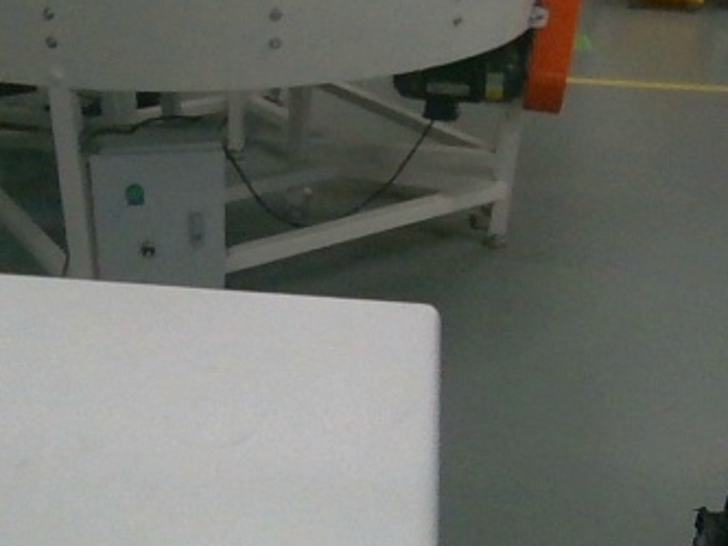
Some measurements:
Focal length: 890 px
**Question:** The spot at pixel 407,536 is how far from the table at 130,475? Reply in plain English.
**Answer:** The straight-line distance between the table at 130,475 and the spot at pixel 407,536 is 15.3 cm.

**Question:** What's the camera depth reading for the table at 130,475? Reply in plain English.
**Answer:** The scene depth at the table at 130,475 is 46.9 cm.

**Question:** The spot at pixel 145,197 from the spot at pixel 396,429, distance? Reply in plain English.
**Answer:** From the spot at pixel 145,197 to the spot at pixel 396,429 it is 125.3 cm.

